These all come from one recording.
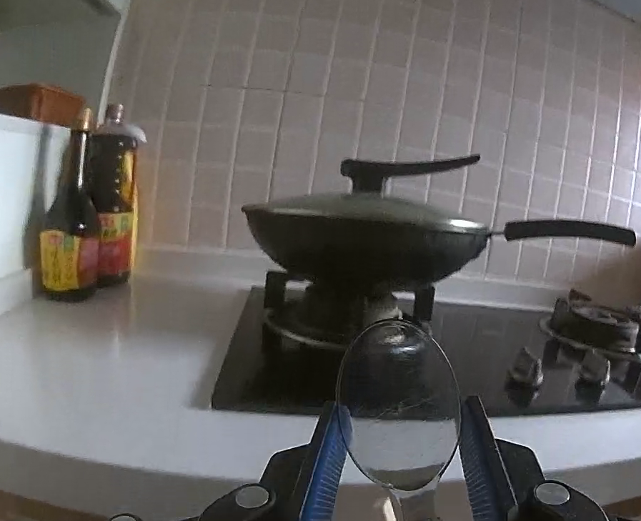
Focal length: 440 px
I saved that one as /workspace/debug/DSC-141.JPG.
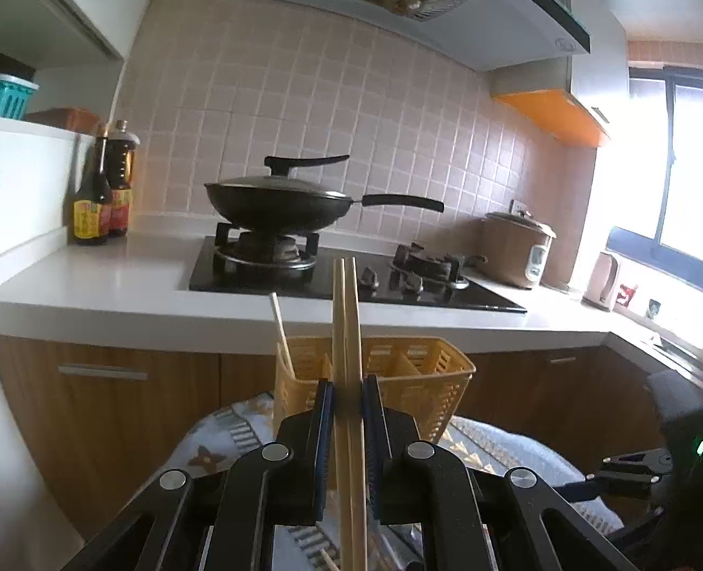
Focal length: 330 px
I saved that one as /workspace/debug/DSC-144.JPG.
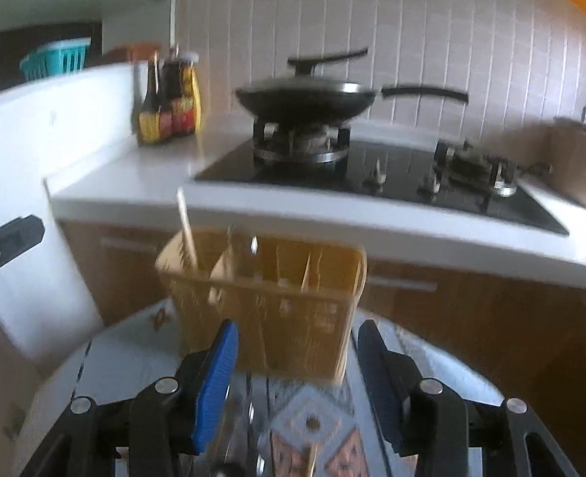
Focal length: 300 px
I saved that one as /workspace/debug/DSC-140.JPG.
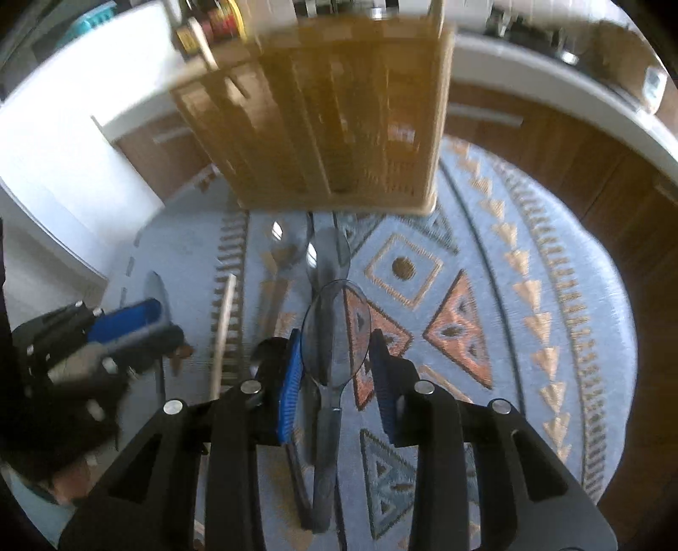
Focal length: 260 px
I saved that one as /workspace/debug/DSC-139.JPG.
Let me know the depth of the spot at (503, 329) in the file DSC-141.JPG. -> 63.4cm
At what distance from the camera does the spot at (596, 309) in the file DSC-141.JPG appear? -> 62.5cm
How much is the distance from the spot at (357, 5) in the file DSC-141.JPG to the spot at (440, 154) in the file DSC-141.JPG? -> 34.8cm
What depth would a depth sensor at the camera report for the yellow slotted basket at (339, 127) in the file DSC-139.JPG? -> 14.1cm
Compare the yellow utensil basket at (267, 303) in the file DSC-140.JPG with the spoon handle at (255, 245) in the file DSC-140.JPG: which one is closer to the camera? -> The yellow utensil basket
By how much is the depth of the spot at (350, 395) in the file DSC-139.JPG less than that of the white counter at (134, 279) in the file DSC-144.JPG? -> 28.4cm
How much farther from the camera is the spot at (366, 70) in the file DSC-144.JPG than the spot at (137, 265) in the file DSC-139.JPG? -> 64.7cm
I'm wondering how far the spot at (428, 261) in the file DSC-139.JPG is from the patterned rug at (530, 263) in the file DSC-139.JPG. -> 9.0cm
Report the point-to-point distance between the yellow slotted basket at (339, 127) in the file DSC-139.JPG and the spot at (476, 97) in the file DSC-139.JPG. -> 23.4cm
